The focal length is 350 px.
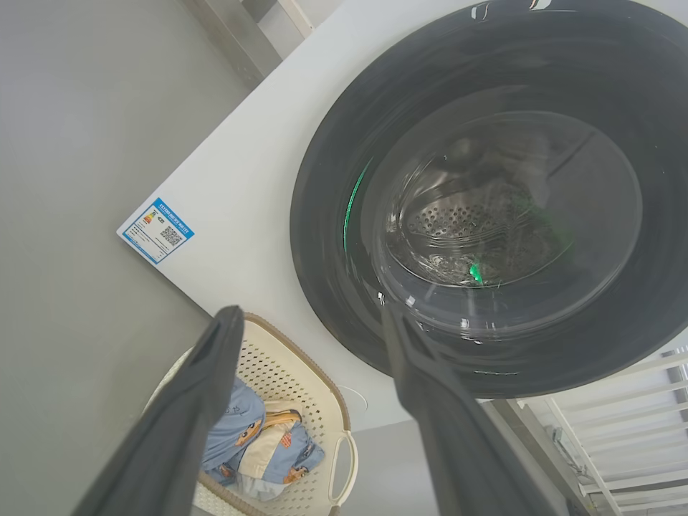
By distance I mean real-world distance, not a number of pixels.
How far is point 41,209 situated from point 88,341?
0.194 meters

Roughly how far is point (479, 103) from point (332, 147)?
0.479 feet

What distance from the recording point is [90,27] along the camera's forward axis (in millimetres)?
658

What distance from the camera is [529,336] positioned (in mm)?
493

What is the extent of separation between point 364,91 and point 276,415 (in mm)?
464

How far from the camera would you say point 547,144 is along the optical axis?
37.9 centimetres

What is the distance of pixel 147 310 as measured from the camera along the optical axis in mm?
518

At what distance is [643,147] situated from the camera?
33.5cm

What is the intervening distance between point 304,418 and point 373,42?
0.547 metres

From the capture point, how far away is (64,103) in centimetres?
54.5

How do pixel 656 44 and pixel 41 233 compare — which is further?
pixel 41 233

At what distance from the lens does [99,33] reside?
668 millimetres

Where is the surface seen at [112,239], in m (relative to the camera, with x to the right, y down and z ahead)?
(-0.353, -0.027, 0.517)

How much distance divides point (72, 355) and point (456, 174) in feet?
1.692

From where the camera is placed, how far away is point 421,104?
0.337 meters

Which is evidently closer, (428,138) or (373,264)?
(428,138)

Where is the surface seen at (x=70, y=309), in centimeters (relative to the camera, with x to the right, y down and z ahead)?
(-35.2, 6.8, 43.2)

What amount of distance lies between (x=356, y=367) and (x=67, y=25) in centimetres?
84.2

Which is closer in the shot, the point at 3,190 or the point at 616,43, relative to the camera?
the point at 616,43

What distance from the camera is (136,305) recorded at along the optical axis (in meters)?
0.507

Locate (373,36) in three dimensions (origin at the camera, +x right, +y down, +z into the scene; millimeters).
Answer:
(27, -206, 325)
